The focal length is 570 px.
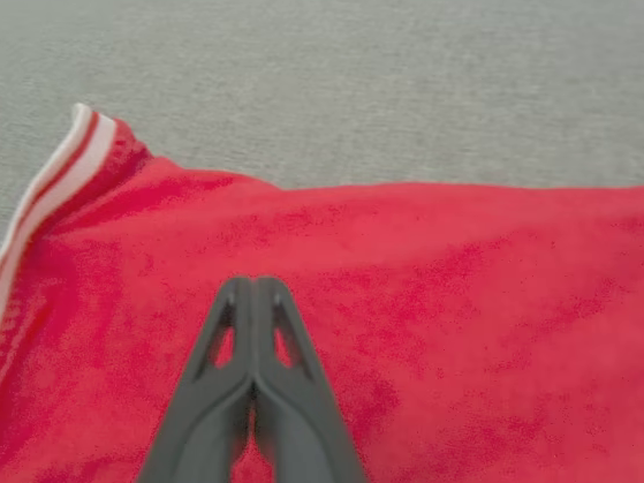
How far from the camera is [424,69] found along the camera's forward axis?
0.251m

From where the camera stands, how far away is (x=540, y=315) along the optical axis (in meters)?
0.136

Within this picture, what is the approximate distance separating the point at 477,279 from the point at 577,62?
0.476 ft

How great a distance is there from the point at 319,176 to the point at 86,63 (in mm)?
172

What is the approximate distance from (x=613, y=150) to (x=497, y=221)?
3.24 inches

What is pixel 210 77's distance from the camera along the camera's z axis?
10.65 inches

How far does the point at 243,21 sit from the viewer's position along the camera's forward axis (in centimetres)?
31.0

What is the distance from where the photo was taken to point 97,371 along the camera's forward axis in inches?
5.76

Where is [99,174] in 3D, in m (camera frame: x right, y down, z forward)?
(-0.067, -0.020, 0.165)

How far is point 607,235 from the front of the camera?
0.142 meters

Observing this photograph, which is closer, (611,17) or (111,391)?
(111,391)

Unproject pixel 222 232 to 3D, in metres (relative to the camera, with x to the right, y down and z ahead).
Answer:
(-0.028, -0.003, 0.157)

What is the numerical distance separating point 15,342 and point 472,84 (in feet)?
0.641

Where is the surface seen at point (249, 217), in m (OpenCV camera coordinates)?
(-0.021, -0.007, 0.159)

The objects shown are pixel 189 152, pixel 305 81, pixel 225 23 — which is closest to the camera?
pixel 189 152

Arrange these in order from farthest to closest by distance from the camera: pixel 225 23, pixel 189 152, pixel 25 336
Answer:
pixel 225 23 > pixel 189 152 > pixel 25 336

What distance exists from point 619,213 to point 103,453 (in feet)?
0.461

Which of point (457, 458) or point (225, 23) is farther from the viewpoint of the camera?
point (225, 23)

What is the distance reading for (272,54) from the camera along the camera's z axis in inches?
10.89

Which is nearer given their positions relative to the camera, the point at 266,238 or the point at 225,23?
the point at 266,238

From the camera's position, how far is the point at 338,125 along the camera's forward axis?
9.16 inches

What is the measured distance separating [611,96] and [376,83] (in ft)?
0.293

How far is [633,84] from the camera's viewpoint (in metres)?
0.227
